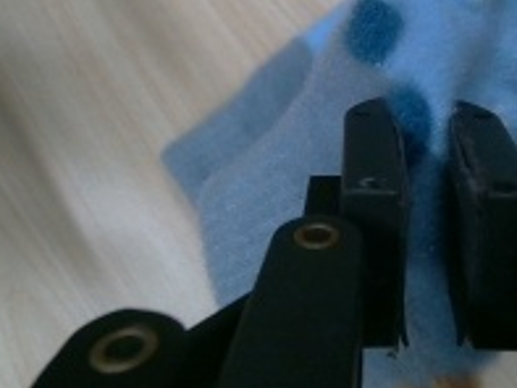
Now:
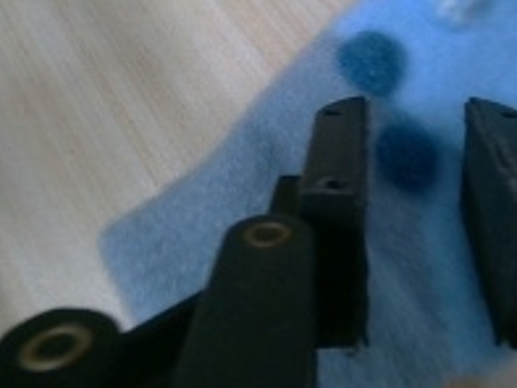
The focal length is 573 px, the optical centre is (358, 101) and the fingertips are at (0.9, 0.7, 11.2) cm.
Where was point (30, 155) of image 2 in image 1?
[80, 102]
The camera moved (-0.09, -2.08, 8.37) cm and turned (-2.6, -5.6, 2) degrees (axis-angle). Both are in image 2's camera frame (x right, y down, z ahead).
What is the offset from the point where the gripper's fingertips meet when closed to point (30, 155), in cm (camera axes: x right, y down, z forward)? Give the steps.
Same point in image 1: (80, 102)
Lens distortion: small
With the camera's turn undone = (80, 102) rotated by (2.6, 5.6, -2) degrees = (146, 85)
Shift in x = 146 - 30 = 116 px
Pixels from centre = 146 - 358 = -212 px
Depth = (focal length · move right - pixels from centre · move ahead) / shift = (573 · (-0.09) - (-212) · 8.37) / 116 = (-51.57 - (-1774.44)) / 116 = 1722.87 / 116 = 14.9 cm
Right of the camera = (x - centre x) · depth / focal length = (30 - 358) · 14.9 / 573 = -8.5 cm
Down from the camera = (y - centre y) · depth / focal length = (155 - 101) · 14.9 / 573 = 1.4 cm
From the fingertips = (right, down, depth) - fingertips = (-8.5, 1.4, 14.9) - (0.9, 0.7, 11.2) = (-9.4, 0.7, 3.7) cm
Between the fingers? no
